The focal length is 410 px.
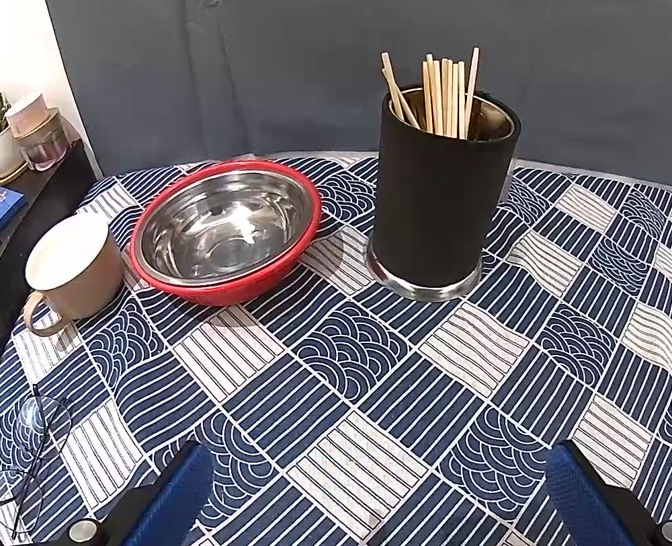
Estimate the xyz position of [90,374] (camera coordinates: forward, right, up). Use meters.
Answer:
(0.327, -0.230, -0.085)

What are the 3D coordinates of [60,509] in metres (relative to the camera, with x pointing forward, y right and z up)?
(0.241, -0.233, -0.179)

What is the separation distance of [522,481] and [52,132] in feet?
2.17

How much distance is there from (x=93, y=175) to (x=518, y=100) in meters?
0.60

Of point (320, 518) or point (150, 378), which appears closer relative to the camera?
point (320, 518)

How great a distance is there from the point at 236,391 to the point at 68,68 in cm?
47.6

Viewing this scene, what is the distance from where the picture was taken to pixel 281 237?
0.39 metres

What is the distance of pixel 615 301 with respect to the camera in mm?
371

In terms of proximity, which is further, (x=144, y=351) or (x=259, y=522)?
(x=144, y=351)

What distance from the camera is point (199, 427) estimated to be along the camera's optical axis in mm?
296

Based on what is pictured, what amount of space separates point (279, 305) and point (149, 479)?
0.19 metres

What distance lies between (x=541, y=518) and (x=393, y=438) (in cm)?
13.1

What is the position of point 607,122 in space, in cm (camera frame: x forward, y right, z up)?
(45.8, 36.5, 22.5)

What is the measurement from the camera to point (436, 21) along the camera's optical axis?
0.39m

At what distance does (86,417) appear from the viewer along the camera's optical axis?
0.30m

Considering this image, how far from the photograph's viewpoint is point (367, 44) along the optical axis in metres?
0.42

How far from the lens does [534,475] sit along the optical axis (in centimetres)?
25.9

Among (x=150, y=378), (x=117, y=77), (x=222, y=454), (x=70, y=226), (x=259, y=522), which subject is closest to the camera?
(x=259, y=522)

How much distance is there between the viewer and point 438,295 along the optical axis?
0.37 meters

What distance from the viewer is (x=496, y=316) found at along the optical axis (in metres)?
0.36

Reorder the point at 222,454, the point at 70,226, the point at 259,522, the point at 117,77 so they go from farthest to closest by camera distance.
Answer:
the point at 117,77 → the point at 70,226 → the point at 222,454 → the point at 259,522

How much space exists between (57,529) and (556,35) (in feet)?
2.30

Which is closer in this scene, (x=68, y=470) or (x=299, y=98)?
(x=68, y=470)
